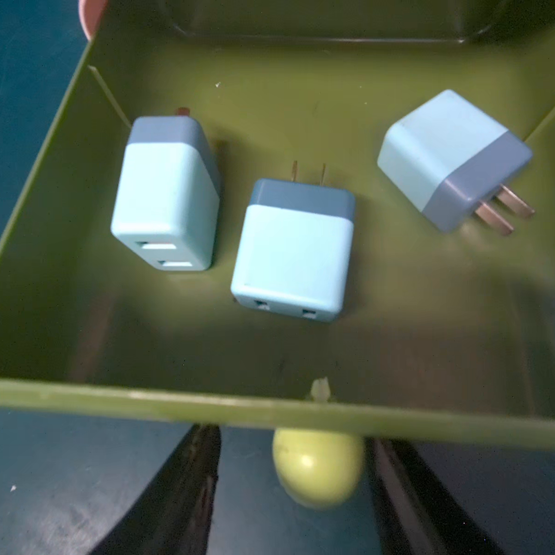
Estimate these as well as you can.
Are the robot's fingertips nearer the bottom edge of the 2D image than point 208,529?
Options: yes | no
no
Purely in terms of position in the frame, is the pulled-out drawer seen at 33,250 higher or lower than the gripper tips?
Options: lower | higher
higher
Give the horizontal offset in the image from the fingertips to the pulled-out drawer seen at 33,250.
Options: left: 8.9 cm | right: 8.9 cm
left: 8.9 cm
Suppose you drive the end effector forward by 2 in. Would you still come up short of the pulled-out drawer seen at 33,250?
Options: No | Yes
No
